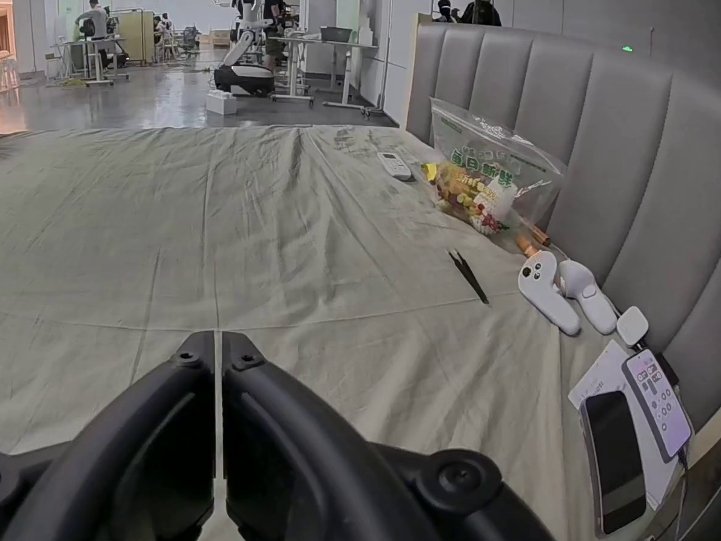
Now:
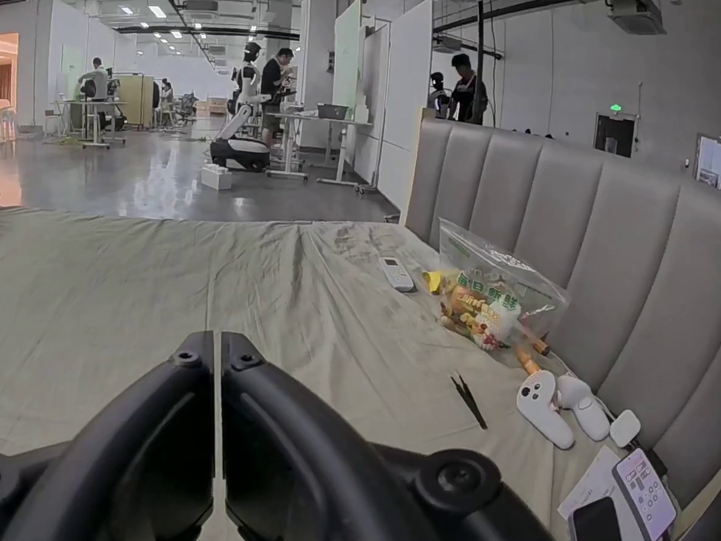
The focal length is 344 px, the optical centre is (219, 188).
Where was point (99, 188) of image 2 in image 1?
[105, 122]
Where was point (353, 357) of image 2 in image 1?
[349, 231]
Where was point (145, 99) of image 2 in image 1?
[145, 34]
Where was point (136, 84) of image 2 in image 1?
[136, 20]
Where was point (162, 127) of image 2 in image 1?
[165, 61]
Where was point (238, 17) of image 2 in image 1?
out of view
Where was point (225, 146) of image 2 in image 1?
[228, 73]
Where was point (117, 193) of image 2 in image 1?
[123, 125]
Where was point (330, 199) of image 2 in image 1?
[336, 121]
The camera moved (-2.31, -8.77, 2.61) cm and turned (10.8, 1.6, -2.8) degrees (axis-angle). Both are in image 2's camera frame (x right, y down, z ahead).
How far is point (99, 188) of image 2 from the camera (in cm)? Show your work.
Match in image 1: (105, 122)
Lens distortion: small
With the camera's turn undone = (105, 122) rotated by (-10.8, -1.6, 2.8) degrees = (98, 182)
Parallax in y = 182 − 188 = -6 px, too small to triangulate
Depth ≈ 317.0 cm
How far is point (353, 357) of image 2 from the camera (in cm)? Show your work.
Match in image 1: (349, 231)
Lens distortion: too large to triangulate
Depth ≈ 45.0 cm
